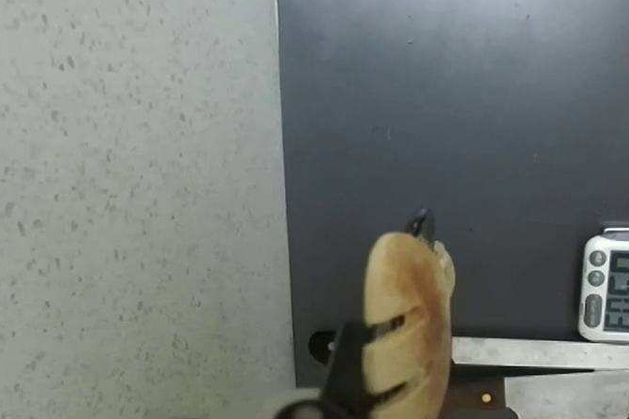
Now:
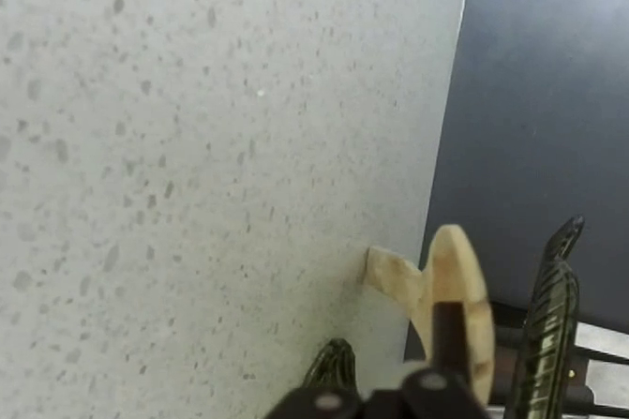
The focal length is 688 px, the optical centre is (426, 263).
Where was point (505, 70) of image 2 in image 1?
[341, 69]
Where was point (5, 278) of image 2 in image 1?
out of view
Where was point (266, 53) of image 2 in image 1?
out of view
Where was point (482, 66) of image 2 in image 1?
[313, 68]
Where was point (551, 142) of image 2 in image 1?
[410, 141]
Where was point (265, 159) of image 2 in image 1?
out of view
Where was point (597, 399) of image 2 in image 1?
out of view
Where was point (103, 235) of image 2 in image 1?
out of view
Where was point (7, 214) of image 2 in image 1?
out of view
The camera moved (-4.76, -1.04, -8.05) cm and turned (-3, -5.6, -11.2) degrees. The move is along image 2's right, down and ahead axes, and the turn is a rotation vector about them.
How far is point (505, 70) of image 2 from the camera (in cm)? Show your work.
In image 1: (341, 69)
Lens distortion: small
With the camera's turn undone = (341, 69) rotated by (3, 5.6, 11.2) degrees = (451, 24)
Shift in x = 451 - 505 = -54 px
Pixels from centre = 451 - 426 = 25 px
Depth = (focal length · move right - pixels from centre · move ahead) / shift = (688 · (-4.76) - 25 · (-8.05)) / (-54) = (-3274.88 - (-201.25)) / (-54) = -3073.63 / (-54) = 56.9 cm
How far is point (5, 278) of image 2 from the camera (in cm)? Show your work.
In image 1: out of view, so can't triangulate
Estimated depth ≈ 13.6 cm
